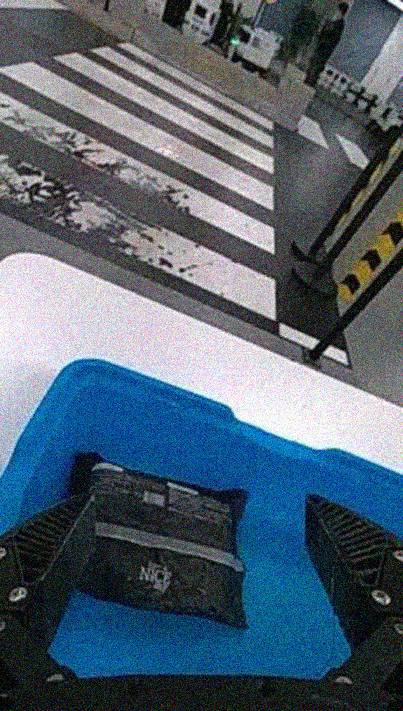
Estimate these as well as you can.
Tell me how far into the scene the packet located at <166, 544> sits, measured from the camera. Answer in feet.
0.8
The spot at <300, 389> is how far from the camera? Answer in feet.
1.4
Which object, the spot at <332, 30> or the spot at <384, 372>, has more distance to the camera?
spot at <332, 30>
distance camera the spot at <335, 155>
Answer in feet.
18.4
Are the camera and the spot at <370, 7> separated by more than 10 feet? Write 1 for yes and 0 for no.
1
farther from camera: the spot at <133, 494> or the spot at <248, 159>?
spot at <248, 159>
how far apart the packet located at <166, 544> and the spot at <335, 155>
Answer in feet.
21.4
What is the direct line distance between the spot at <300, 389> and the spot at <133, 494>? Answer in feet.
0.9
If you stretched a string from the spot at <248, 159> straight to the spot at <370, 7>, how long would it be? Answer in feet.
29.8
